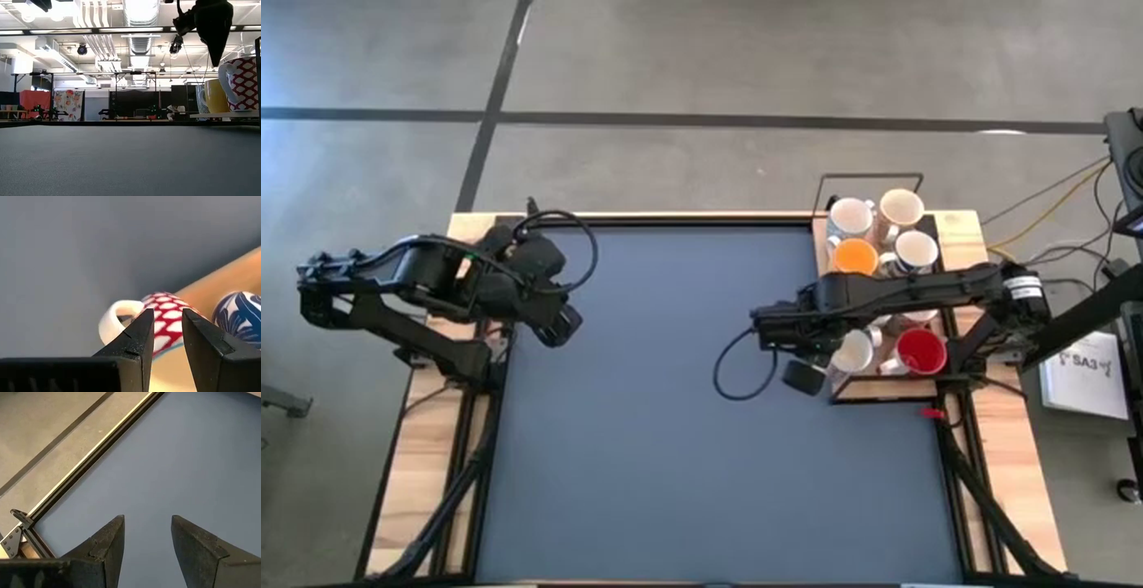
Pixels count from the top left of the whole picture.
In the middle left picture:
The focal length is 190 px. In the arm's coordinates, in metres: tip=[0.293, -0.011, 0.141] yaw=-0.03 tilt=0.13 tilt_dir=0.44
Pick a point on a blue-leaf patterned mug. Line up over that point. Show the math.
Blue-leaf patterned mug: at (259, 325)
Spot straight below the gripper: (149, 268)
Offset right in the picture ≈ 0.088 m
Offset up in the picture ≈ -0.031 m
Picture right, in the arm's axes = (cos(yaw), sin(yaw)) = (cos(-0.03), sin(-0.03)) = (1.000, -0.030)
Picture up, in the arm's axes = (-sin(yaw), cos(yaw)) = (0.030, 1.000)
Move = offset right * picture right + offset up * picture up = 0.088 * (1.000, -0.030) + (-0.031) * (0.030, 1.000) = (0.087, -0.034) m
Target = tip + move = (0.293, -0.011) + (0.087, -0.034) = (0.380, -0.045) m
Length of the move = sqrt(0.087^2 + (-0.034)^2) = 0.093 m
Lined up to begin with (within 0.02 m)? 0.093 >= 0.02, so no
